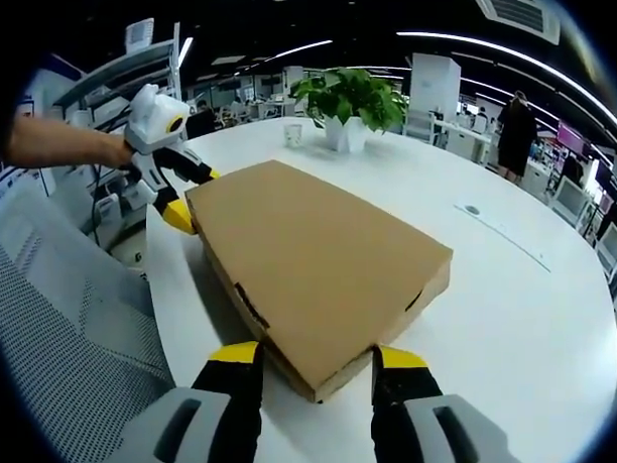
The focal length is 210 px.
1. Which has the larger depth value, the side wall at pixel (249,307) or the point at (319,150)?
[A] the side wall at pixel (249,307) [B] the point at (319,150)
B
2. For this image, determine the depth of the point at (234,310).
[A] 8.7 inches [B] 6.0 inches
A
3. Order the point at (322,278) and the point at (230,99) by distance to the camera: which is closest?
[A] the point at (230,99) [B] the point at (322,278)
B
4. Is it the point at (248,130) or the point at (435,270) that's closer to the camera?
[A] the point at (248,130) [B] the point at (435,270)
B
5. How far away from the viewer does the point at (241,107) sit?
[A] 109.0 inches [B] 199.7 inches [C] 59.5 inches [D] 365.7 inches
B
